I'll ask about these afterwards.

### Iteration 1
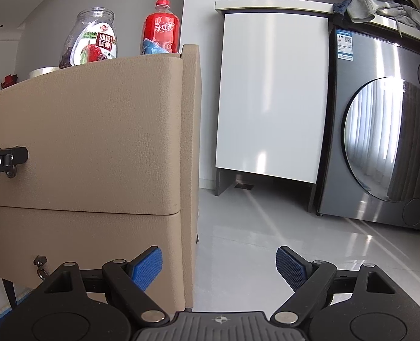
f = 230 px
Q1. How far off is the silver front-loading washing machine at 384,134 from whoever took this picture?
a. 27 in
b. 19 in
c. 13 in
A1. a


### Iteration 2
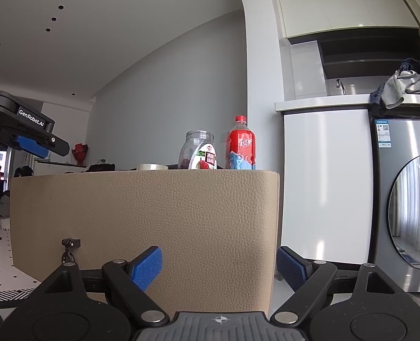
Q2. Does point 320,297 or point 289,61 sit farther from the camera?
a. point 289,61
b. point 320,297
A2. a

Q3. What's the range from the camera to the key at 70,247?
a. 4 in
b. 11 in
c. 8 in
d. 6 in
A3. c


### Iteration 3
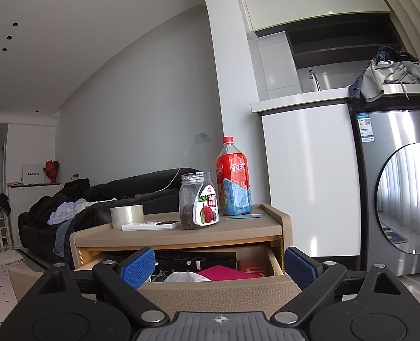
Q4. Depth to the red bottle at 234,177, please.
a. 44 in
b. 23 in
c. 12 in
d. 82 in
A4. b

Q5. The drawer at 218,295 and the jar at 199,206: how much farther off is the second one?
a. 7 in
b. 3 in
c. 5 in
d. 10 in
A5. d

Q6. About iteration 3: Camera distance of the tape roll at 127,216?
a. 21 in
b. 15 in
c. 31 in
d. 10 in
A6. a

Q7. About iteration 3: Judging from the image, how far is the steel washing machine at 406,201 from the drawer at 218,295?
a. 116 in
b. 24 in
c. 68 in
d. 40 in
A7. d

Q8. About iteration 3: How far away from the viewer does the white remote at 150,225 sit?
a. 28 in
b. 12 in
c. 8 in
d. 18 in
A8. d

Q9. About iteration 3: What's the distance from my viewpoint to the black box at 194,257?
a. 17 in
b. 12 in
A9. a

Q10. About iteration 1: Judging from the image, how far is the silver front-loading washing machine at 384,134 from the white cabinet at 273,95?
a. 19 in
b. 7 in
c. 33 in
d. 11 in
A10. a

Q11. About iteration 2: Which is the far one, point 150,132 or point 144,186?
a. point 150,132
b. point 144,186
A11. a

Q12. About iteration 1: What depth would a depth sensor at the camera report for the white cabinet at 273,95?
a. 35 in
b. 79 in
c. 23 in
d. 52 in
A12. a

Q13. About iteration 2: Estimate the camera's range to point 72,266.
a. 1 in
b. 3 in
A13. b

